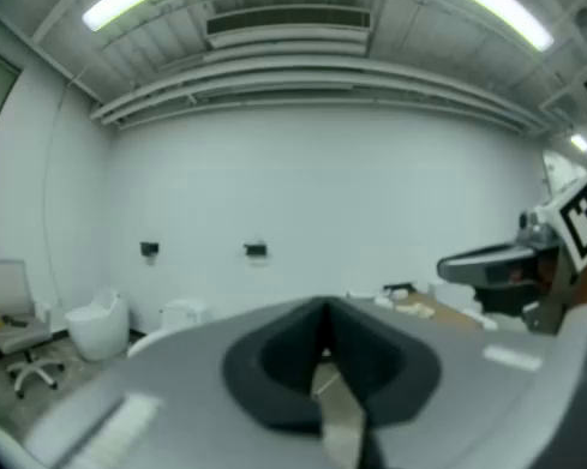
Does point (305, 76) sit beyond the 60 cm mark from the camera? Yes
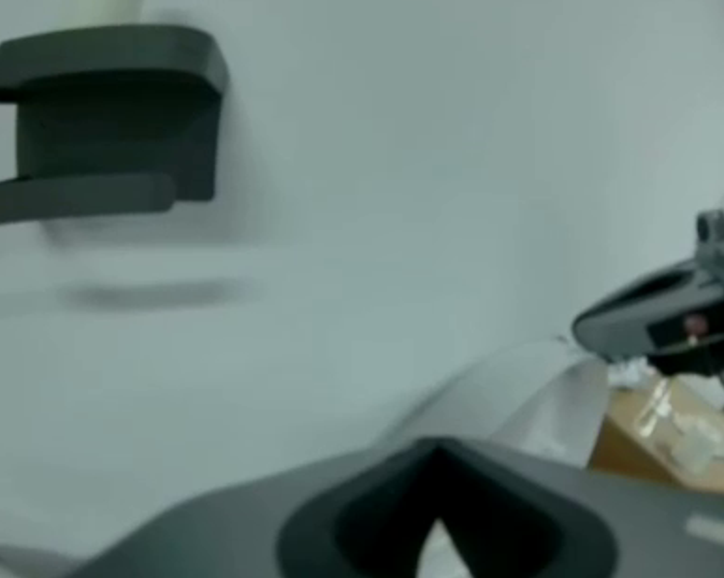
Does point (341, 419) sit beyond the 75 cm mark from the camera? No
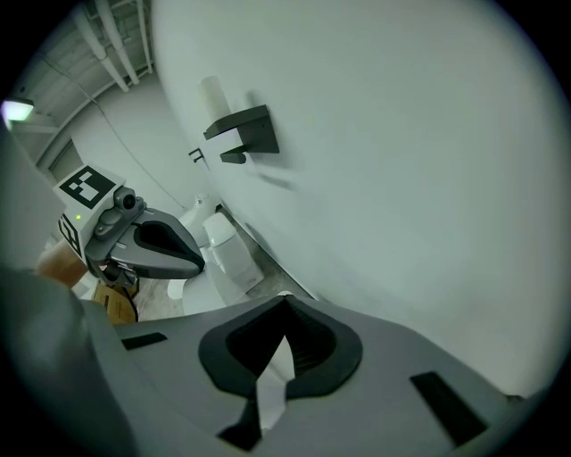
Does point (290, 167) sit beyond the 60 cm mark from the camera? No
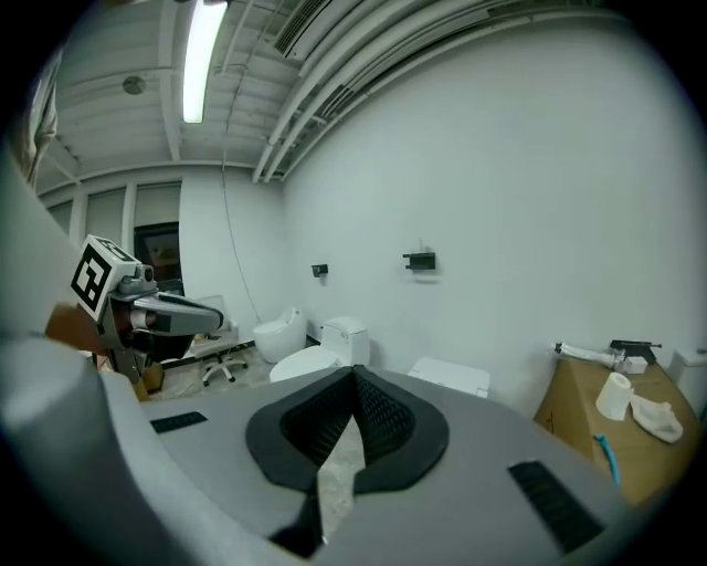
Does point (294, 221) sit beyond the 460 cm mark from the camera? No
